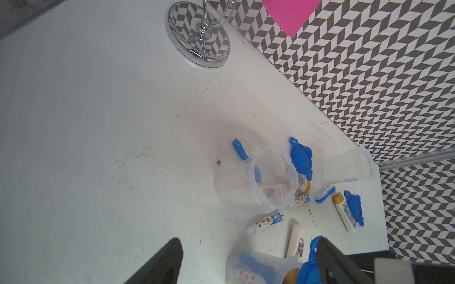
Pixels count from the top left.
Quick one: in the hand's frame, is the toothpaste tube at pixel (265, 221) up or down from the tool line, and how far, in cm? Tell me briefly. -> Move the gripper 19.0cm down.
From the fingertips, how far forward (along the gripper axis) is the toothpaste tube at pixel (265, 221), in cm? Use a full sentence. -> Ignoring sideways offset, the toothpaste tube at pixel (265, 221) is ahead of the fingertips along the approach axis by 18.0cm.
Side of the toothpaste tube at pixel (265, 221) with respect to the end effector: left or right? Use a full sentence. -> The toothpaste tube at pixel (265, 221) lies to the gripper's right.
